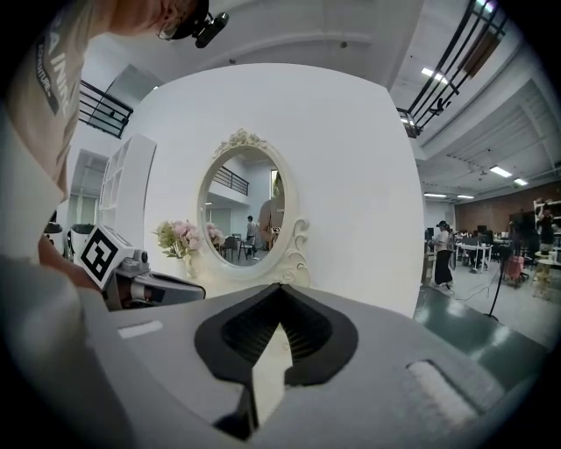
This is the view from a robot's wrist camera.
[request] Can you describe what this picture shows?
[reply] A wide, fisheye view over a gripper shows an ornate mirror in front of a white wall, with pink flowers beside it, a person close by on the left, and a busy open workspace with people on the right.
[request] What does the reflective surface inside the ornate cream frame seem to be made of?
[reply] It seems to be made of glass.
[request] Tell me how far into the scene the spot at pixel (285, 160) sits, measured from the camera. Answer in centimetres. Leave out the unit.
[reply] 52.0
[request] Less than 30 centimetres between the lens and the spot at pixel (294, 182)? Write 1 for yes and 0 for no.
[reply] 0
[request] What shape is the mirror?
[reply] The mirror is oval.
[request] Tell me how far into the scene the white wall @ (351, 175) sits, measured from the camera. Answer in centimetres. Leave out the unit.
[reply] 50.1
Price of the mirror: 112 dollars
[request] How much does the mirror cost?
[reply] The mirror costs 112 dollars.
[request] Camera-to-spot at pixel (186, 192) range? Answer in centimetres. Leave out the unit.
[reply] 69.3
